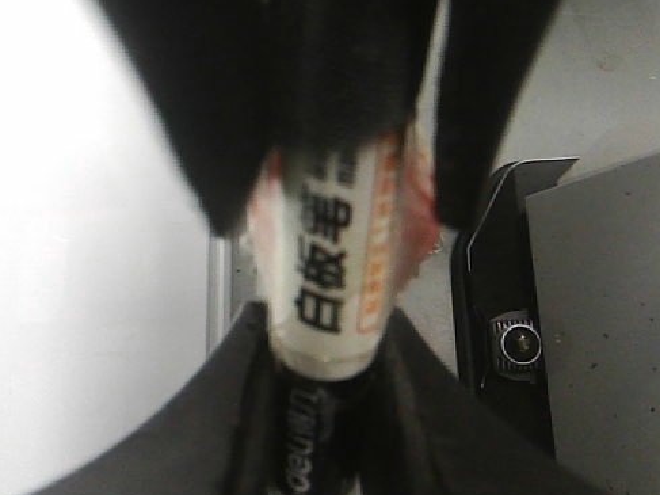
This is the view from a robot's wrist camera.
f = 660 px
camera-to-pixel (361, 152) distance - 7 centimetres
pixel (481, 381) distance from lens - 99 centimetres
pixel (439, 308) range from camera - 115 centimetres
